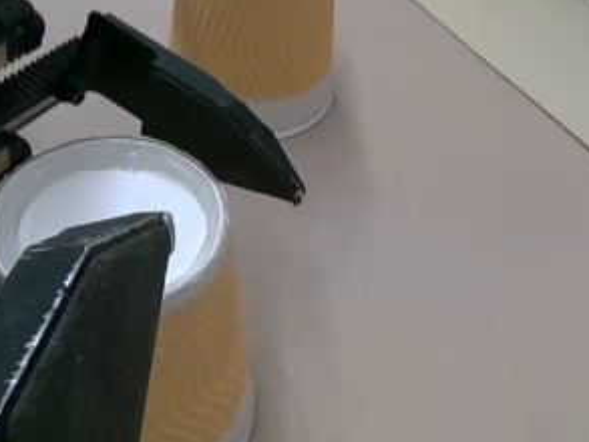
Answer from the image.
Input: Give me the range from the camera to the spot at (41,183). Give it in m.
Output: about 0.178 metres
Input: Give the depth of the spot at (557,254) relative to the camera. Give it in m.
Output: about 0.300 metres
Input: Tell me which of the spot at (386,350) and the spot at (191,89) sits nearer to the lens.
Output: the spot at (191,89)
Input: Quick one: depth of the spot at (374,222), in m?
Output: about 0.303 metres
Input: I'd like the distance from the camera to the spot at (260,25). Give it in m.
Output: about 0.287 metres
